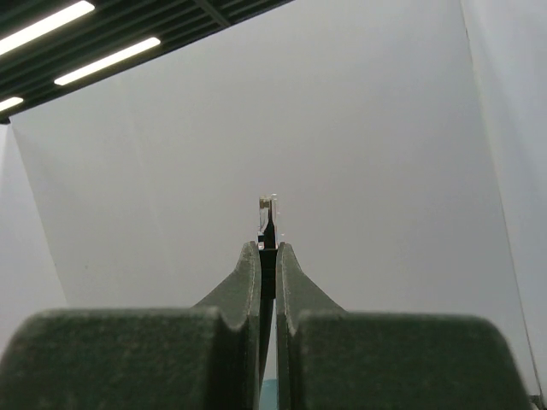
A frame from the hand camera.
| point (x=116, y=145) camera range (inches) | 35.5 |
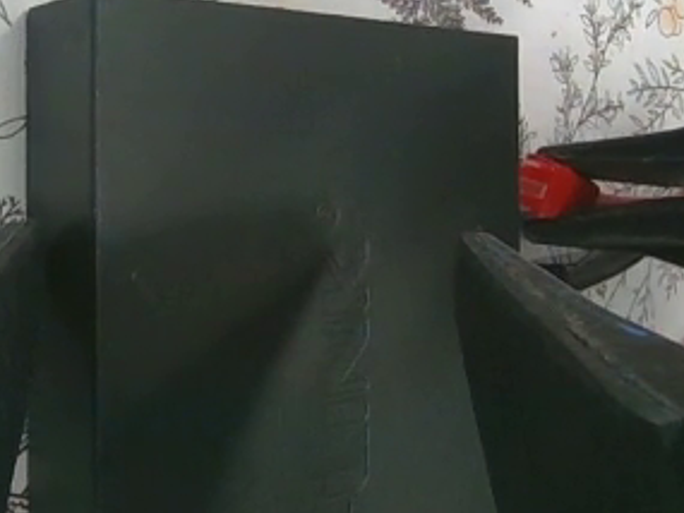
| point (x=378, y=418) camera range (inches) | 7.0 |
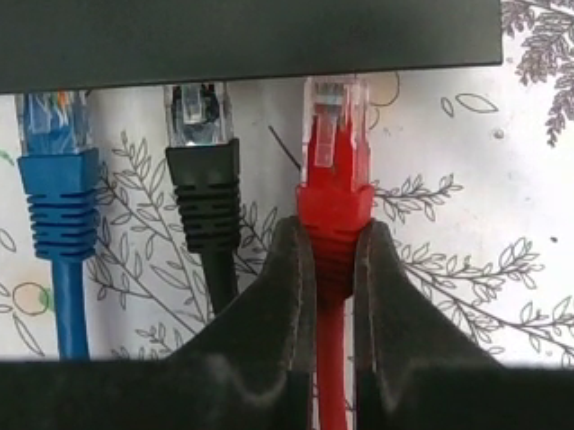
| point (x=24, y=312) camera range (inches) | 6.8 |
